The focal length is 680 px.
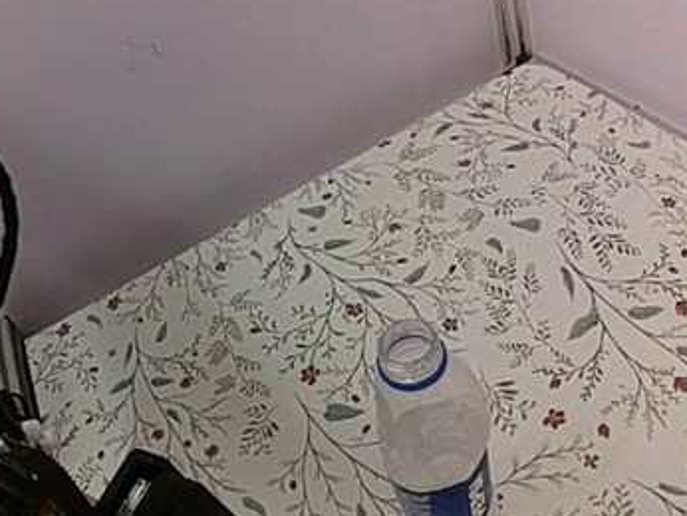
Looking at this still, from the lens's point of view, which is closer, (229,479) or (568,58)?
(229,479)

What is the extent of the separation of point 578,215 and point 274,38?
1.204ft

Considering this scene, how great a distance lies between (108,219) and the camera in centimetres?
71.7

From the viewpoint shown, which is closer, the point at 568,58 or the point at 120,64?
the point at 120,64

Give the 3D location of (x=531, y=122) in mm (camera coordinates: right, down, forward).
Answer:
(214, -150, 736)

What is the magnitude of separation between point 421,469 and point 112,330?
1.453 feet

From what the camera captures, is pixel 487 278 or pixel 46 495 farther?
pixel 487 278

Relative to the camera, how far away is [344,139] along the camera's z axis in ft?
2.696

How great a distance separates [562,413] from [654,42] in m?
0.413

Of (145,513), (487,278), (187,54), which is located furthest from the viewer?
(187,54)

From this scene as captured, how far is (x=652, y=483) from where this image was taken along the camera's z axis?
43.1 cm

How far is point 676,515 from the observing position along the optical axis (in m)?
0.410

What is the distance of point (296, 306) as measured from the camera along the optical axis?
63.0 cm

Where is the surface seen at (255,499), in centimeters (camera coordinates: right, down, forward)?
(-6.5, 18.7, 49.9)

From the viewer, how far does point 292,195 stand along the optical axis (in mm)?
748

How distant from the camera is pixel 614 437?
1.522 ft

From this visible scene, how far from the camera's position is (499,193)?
2.204ft

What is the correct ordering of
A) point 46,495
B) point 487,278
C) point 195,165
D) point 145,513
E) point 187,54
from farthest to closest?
point 195,165 > point 187,54 > point 487,278 > point 145,513 > point 46,495

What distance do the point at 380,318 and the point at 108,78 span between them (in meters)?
0.356

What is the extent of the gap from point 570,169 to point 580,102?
0.123 meters

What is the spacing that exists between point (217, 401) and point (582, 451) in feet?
1.002

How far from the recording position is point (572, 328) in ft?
1.769

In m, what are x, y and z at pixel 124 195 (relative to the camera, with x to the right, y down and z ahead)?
(-0.241, -0.068, 0.713)
